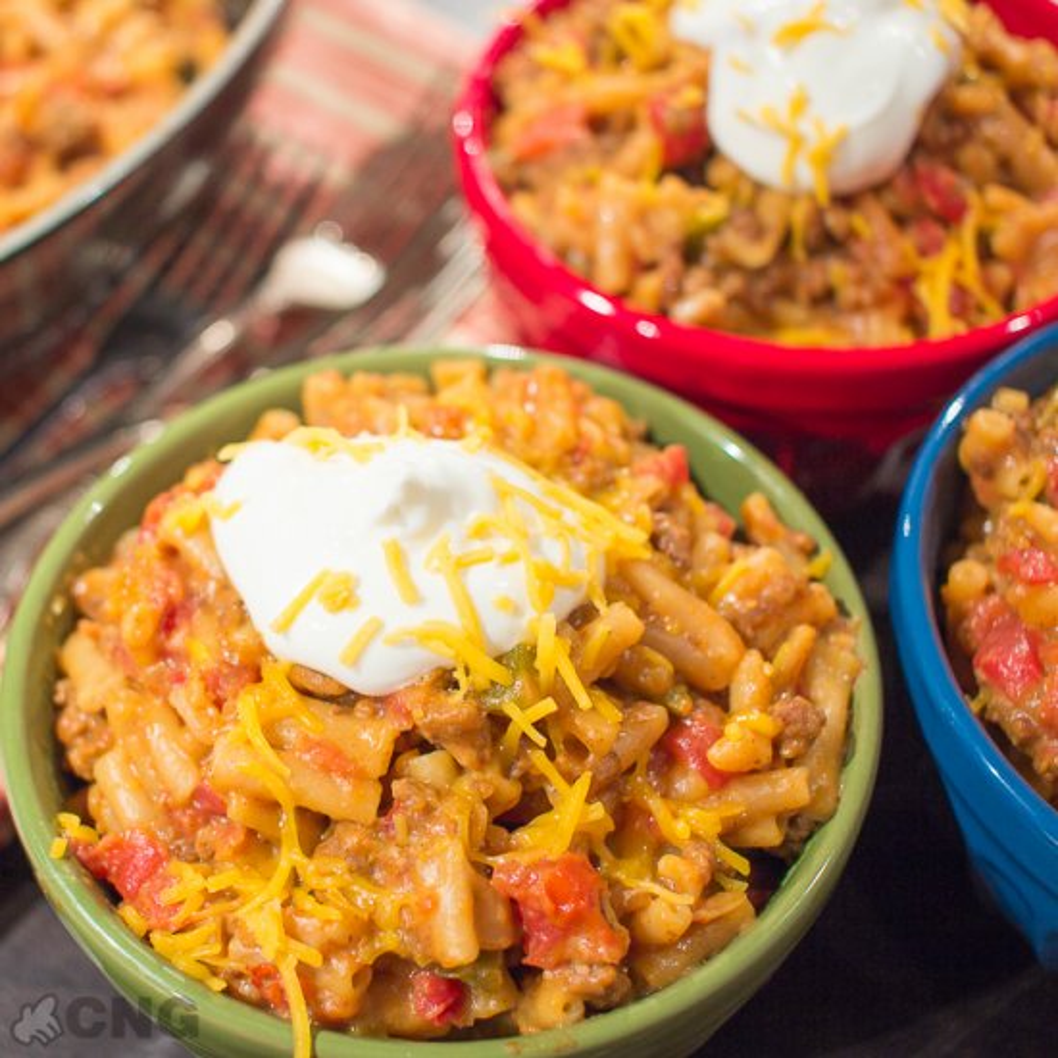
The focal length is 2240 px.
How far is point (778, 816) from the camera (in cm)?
32.1
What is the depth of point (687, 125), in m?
0.397
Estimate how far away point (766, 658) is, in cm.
33.8
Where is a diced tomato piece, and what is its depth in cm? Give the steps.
Pixel: (560, 910)
Opposite edges: (514, 860), (608, 962)
Apparent span = √((608 − 514)² + (962 − 860)²) = 139 px
Real span ≈ 1.9 cm
Depth = focal length × real span / apparent span = 2240 × 1.9 / 139 = 30.6 cm
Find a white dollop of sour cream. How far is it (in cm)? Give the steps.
Pixel: (389, 553)
Opposite edges: (216, 537), (597, 564)
Apparent span = √((597 − 216)² + (564 − 537)²) = 382 px
Real span ≈ 5.4 cm
Depth = focal length × real span / apparent span = 2240 × 5.4 / 382 = 31.7 cm
